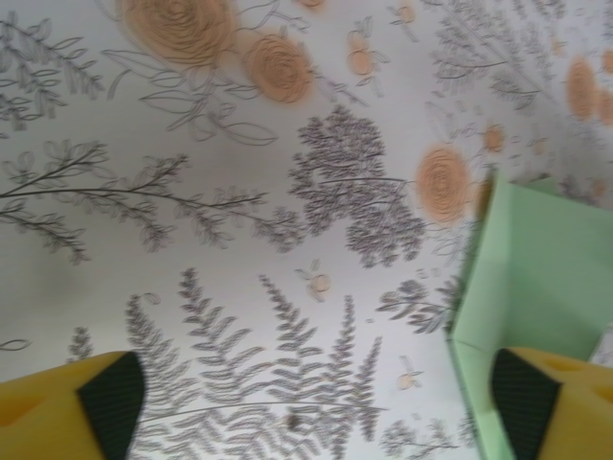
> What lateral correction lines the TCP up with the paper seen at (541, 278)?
right: 13.9 cm
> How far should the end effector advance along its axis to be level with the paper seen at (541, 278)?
12.2 cm
